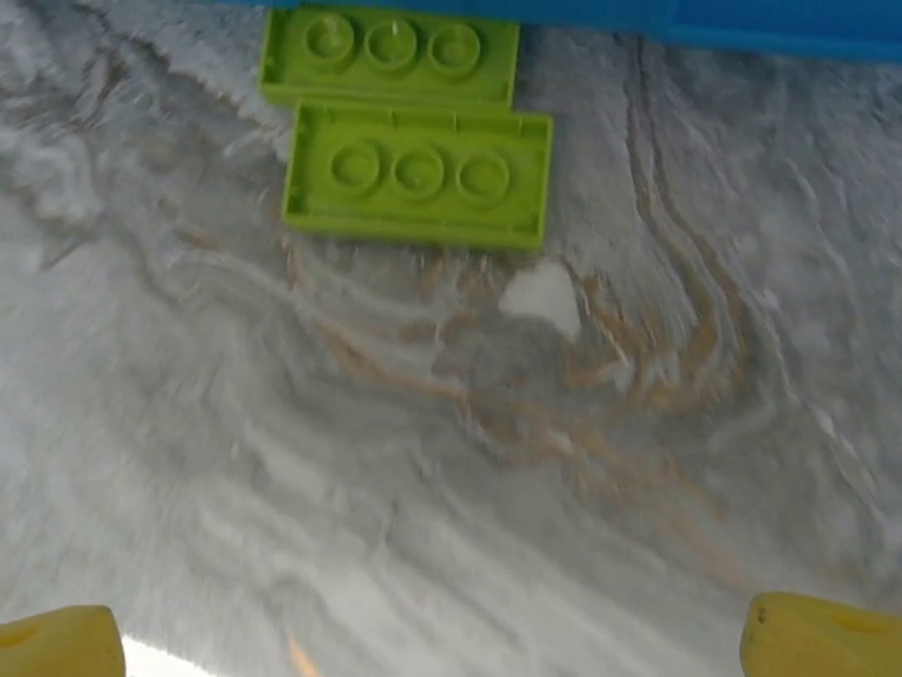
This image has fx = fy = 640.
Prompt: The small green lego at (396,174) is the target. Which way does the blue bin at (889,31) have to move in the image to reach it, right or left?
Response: Left.

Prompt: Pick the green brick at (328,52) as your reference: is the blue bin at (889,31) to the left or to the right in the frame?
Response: Right.

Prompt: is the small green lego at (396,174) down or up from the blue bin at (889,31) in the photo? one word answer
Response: Down.

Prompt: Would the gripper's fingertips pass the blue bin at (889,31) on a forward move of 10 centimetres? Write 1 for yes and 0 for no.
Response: 1

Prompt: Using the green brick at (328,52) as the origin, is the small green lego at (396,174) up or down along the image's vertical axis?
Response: Down.

